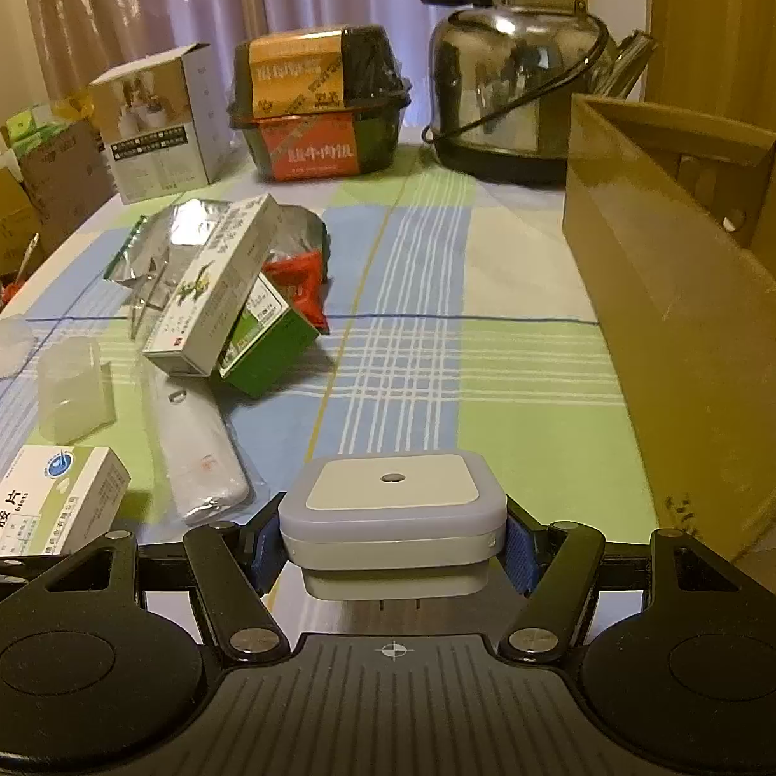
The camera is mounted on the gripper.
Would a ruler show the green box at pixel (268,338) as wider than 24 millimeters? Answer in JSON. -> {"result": true}
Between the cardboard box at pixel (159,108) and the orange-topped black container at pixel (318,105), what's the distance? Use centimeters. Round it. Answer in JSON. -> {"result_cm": 21}
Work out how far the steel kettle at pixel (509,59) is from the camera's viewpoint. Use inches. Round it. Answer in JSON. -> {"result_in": 15}
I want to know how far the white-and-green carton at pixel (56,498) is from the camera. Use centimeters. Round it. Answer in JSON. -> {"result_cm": 18}
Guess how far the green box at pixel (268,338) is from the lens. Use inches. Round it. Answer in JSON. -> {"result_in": 10}
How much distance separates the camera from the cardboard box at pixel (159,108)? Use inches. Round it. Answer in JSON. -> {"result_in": 17}
